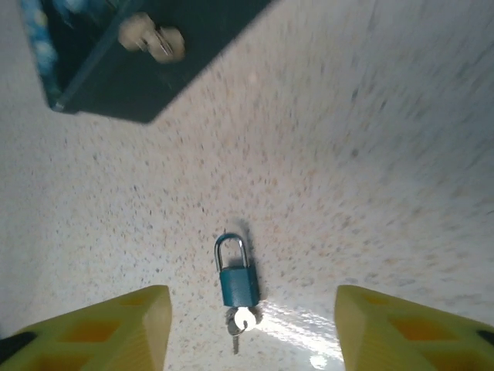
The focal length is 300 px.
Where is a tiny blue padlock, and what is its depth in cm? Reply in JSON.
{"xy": [238, 284], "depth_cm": 19.1}
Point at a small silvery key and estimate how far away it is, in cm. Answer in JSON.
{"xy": [242, 320], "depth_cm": 20.1}
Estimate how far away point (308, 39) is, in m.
0.176
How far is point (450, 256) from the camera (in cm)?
13.8
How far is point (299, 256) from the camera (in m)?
0.180
